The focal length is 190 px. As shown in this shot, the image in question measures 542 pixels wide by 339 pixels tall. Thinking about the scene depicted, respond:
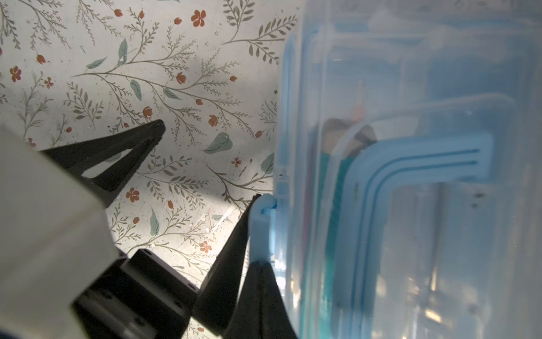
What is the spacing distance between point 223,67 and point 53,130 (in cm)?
22.3

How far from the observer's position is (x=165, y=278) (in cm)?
13.1

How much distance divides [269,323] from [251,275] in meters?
0.023

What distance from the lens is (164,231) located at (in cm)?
22.8

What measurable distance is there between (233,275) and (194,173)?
5.33 inches

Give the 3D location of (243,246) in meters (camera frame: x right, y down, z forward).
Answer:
(-0.011, 0.046, 0.116)

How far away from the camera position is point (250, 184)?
0.211 m

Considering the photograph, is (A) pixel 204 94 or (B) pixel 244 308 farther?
(A) pixel 204 94

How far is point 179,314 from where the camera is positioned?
11.9 cm

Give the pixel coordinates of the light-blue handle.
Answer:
[411,164]

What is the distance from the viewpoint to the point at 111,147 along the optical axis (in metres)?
0.120

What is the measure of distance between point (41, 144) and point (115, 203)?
116mm

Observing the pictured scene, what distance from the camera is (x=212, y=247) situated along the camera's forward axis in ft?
0.731

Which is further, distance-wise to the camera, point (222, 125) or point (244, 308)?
point (222, 125)

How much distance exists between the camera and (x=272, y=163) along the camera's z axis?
0.206 meters

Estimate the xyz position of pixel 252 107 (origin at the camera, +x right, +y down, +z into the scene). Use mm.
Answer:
(-9, -58, 203)

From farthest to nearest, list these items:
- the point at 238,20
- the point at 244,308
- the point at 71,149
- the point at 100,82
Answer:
the point at 100,82 > the point at 238,20 > the point at 71,149 > the point at 244,308

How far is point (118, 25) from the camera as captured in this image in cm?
21.1
